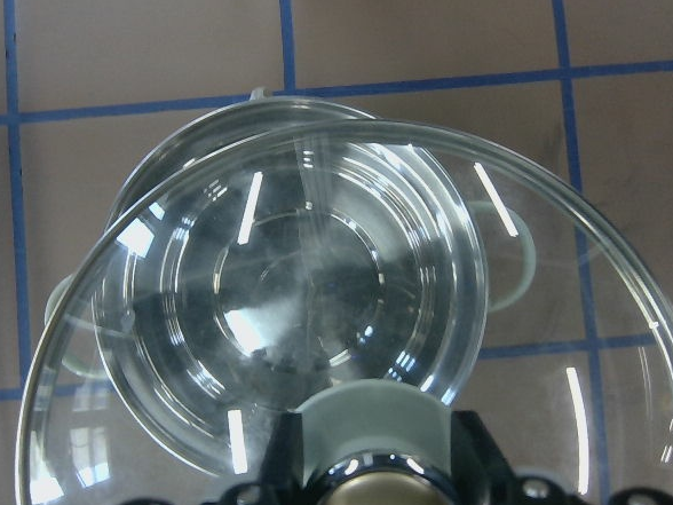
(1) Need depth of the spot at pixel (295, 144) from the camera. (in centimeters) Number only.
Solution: 20.9
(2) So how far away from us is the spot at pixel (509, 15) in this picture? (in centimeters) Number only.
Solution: 46.2
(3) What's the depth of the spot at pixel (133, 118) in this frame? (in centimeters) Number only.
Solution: 45.8
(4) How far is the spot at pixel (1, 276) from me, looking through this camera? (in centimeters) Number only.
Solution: 45.2
